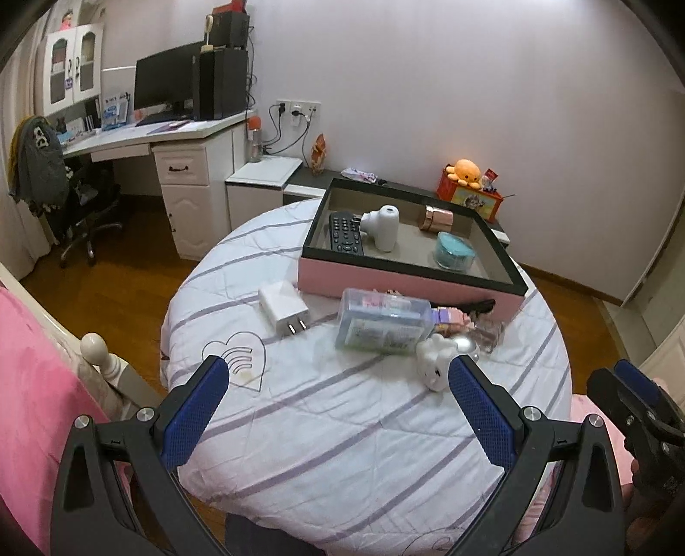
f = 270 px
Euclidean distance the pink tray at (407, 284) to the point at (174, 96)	163 cm
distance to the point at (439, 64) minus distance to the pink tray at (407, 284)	68 cm
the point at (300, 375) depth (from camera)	24 cm
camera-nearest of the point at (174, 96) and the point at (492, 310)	the point at (492, 310)
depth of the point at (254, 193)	118 cm
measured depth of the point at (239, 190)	118 cm
